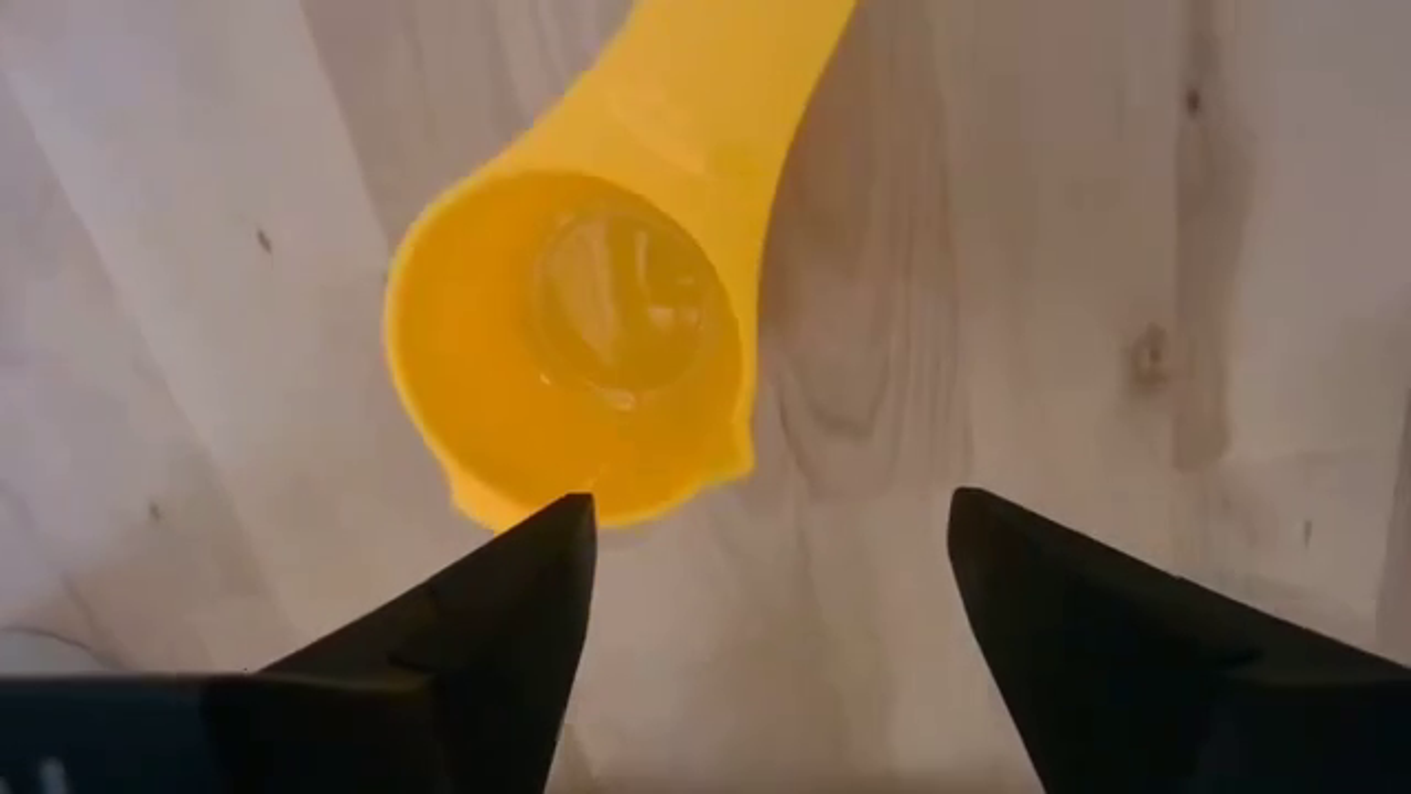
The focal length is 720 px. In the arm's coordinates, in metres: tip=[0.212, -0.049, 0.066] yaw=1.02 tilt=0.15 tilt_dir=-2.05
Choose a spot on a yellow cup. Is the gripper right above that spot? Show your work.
Yellow cup: at (578, 345)
Going straight down, the gripper lands at: (797, 375)
Offset right in the image ≈ -0.053 m
Offset up in the image ≈ 0.008 m
Image right, in the arm's axes = (cos(yaw), sin(yaw)) = (cos(1.02), sin(1.02)) = (0.523, 0.852)
Image up, in the arm's axes = (-sin(yaw), cos(yaw)) = (-0.852, 0.523)
Move = offset right * image right + offset up * image up = -0.053 * (0.523, 0.852) + 0.008 * (-0.852, 0.523) = (-0.035, -0.041) m
Target = tip + move = (0.212, -0.049) + (-0.035, -0.041) = (0.177, -0.090) m
Distance to move = sqrt((-0.035)^2 + (-0.041)^2) = 0.054 m
Lined up (within 0.02 m)? 0.054 >= 0.02, so no
